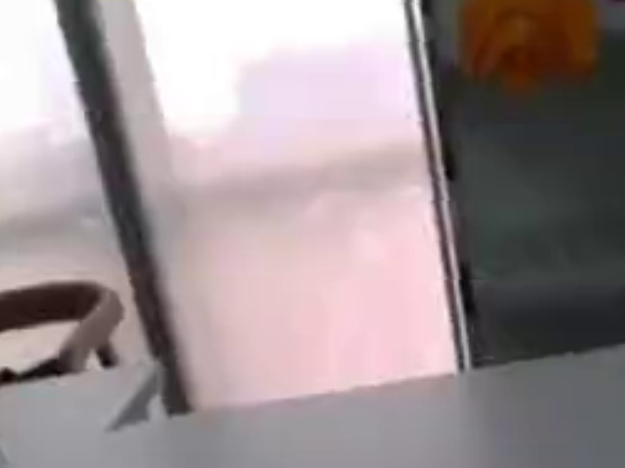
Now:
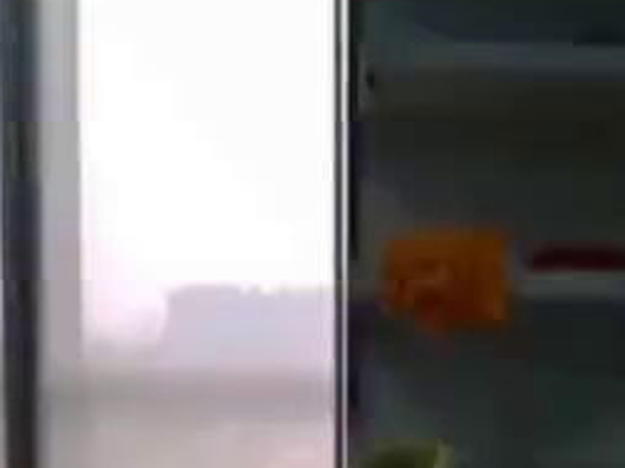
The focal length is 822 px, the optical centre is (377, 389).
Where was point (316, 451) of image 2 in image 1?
[419, 221]
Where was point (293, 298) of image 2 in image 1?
[369, 70]
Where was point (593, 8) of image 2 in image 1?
out of view
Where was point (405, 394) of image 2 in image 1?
[499, 154]
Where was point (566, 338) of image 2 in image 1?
out of view
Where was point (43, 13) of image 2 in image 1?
out of view
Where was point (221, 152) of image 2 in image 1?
out of view
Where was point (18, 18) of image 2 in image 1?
out of view
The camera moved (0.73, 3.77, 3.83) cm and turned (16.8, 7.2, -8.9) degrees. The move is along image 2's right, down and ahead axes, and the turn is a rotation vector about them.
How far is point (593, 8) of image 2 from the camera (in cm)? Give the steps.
Match in image 1: out of view, so can't triangulate
Estimated depth ≈ 158.3 cm
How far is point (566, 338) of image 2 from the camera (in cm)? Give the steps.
Match in image 1: out of view, so can't triangulate
Estimated depth ≈ 156.4 cm
